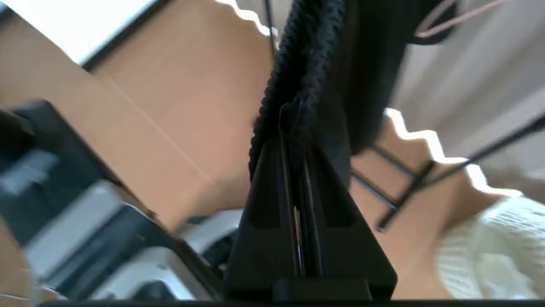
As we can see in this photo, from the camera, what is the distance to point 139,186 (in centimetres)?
136.8

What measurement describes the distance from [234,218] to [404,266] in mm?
736

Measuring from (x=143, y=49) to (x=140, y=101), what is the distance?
35.6 centimetres

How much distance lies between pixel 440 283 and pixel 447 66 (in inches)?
33.18

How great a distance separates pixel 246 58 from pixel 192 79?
0.331m

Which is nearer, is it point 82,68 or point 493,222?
point 493,222

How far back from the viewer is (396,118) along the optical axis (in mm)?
1341

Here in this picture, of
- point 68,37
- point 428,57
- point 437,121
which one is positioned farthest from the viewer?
point 68,37

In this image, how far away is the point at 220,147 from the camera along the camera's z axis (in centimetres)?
140.3

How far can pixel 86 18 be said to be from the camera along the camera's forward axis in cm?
139.9

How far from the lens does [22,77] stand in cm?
166.6

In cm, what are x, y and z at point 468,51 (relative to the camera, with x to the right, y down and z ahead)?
(53.7, -28.2, 75.5)

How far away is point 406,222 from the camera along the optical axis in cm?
119.8

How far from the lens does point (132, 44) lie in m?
1.677

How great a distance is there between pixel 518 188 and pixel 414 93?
0.537m

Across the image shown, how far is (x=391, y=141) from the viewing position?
4.338 ft

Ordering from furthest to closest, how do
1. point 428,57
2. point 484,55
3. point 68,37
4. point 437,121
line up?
point 68,37, point 437,121, point 428,57, point 484,55

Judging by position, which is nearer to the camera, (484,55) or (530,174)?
(484,55)

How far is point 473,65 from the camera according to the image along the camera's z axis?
0.804 metres

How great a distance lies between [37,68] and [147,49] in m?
0.712

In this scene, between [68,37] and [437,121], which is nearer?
[437,121]

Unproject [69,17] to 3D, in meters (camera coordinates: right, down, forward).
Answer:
(-1.001, -0.671, 1.335)

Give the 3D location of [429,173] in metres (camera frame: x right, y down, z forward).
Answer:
(0.700, 0.086, 1.234)
